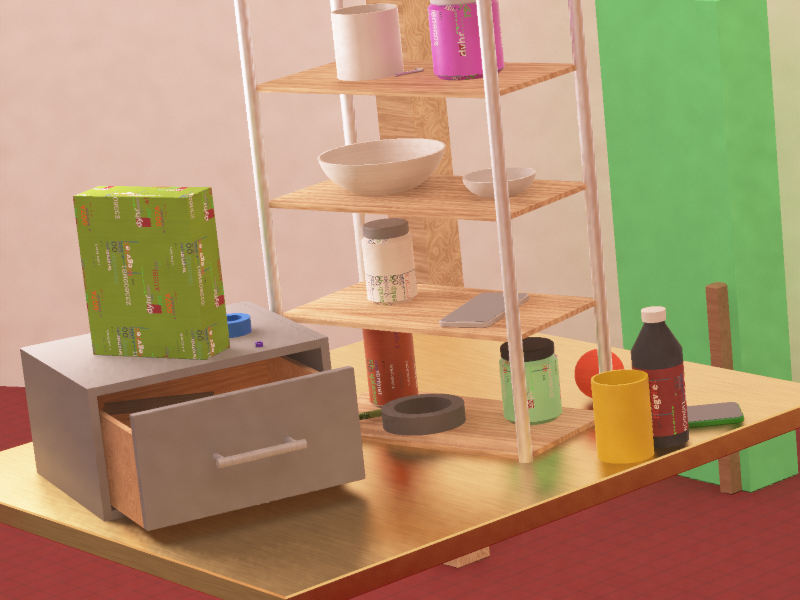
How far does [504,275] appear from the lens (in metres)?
3.32

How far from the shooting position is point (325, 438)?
10.836 feet

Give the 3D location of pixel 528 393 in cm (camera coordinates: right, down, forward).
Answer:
(16.4, 11.9, 348.9)

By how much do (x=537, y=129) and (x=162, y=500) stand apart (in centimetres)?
281.0

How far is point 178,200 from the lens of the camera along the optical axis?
3310mm

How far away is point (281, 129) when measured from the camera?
618.7cm

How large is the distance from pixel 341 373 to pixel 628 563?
1.85 meters

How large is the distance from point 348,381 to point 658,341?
385 millimetres

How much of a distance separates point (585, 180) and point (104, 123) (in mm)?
3095

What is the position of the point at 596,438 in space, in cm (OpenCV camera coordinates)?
(24.1, 17.0, 335.7)

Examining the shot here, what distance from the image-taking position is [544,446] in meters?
3.41

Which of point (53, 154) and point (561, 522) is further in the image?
point (53, 154)

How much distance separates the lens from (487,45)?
325.1 centimetres

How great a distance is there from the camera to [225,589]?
3079 millimetres

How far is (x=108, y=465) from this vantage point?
3.32 meters

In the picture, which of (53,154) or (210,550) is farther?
(53,154)

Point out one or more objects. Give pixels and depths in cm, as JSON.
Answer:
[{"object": "box", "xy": [152, 271], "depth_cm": 335.6}]

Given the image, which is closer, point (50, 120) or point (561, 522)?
point (561, 522)
